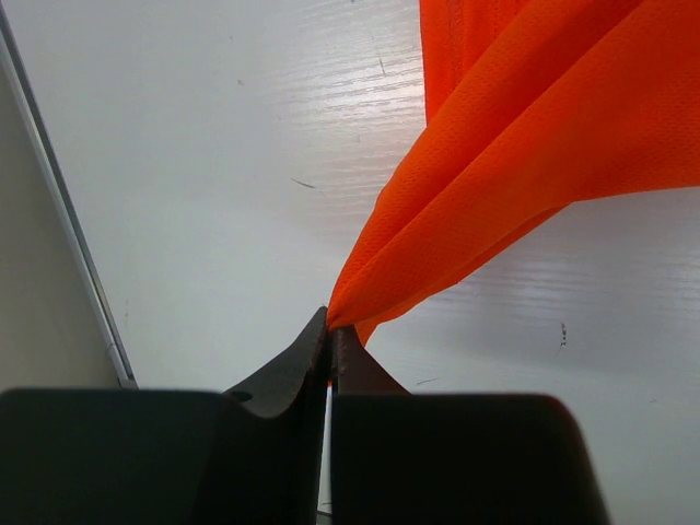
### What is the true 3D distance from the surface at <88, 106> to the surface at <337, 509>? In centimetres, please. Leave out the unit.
29.3

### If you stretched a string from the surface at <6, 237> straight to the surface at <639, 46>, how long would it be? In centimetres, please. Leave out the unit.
38.7

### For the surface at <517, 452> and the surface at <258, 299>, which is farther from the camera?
surface at <258, 299>

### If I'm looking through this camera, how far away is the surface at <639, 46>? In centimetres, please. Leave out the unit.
12.8

